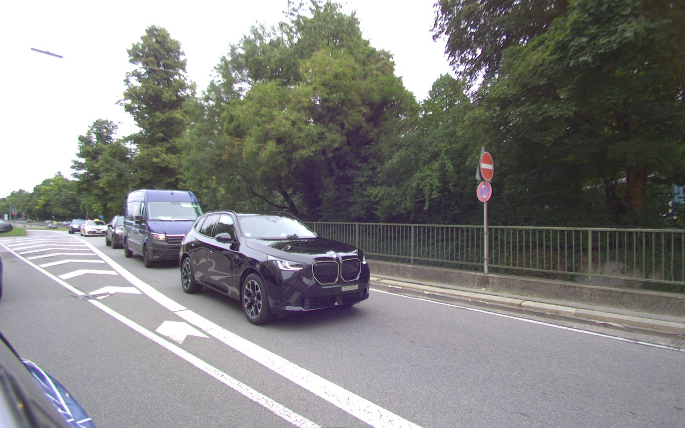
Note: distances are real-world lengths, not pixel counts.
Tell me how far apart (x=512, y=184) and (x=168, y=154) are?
3501cm

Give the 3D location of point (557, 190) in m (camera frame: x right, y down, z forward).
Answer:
(7.27, -0.71, 11.78)

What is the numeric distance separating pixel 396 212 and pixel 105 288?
11.8m

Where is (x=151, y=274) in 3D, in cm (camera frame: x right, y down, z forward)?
(-511, 164, 980)

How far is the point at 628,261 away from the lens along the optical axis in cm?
1075

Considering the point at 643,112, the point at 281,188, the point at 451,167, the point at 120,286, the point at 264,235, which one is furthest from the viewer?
the point at 281,188

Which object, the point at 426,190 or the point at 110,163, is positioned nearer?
the point at 426,190

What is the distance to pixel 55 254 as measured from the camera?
634 inches

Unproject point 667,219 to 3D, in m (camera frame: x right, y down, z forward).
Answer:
(9.66, 0.19, 10.40)

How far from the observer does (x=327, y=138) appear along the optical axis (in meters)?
17.2

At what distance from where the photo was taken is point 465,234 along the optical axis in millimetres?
14280

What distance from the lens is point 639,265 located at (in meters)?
10.5

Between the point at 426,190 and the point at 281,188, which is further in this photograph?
the point at 281,188

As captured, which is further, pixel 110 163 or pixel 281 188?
pixel 110 163

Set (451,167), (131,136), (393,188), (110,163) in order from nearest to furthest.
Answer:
(451,167)
(393,188)
(110,163)
(131,136)

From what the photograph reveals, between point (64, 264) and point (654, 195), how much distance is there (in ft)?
64.3

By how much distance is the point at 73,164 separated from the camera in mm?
51452

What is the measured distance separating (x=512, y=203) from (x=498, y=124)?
546cm

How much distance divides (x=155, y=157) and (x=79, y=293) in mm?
31136

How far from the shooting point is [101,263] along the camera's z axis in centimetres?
1230

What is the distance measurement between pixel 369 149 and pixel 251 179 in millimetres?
8900

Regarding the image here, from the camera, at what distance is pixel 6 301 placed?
21.7ft

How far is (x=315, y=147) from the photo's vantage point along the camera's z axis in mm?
14230
